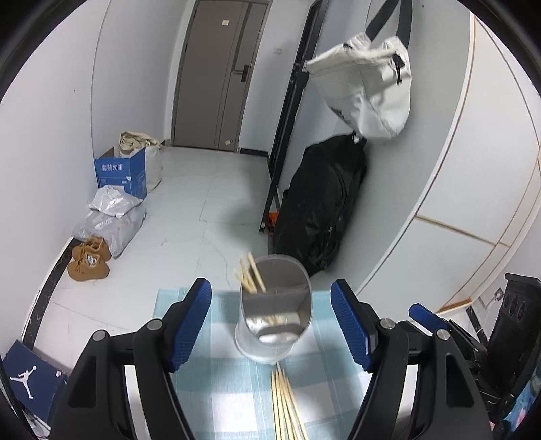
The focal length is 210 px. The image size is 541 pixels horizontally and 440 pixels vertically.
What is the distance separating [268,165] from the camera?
225.2cm

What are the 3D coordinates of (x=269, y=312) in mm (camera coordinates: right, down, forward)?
(-1, 133, 323)

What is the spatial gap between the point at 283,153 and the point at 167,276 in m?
0.84

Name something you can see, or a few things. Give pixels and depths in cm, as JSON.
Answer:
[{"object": "loose chopsticks", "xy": [286, 406], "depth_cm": 26.5}, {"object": "shiny metal cup", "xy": [274, 315], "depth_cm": 33.3}, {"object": "checked cloth", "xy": [216, 382], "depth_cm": 28.2}]

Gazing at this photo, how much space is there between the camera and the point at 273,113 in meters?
2.16

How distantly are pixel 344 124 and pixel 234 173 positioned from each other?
56.26 inches

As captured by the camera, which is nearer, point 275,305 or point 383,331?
point 383,331

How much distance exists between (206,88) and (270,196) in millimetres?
1721

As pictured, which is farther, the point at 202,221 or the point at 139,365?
the point at 202,221

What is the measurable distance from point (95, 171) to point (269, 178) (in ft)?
5.06

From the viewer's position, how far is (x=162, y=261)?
95.6 cm

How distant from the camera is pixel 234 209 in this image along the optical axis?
145.7cm

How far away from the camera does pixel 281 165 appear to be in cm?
107.7

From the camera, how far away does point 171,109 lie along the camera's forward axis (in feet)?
6.34

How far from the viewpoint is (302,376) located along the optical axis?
0.32m

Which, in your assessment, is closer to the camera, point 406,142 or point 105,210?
point 406,142

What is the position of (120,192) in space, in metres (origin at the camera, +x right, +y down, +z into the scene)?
(-0.904, -0.234, 1.009)

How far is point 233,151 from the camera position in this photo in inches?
96.06
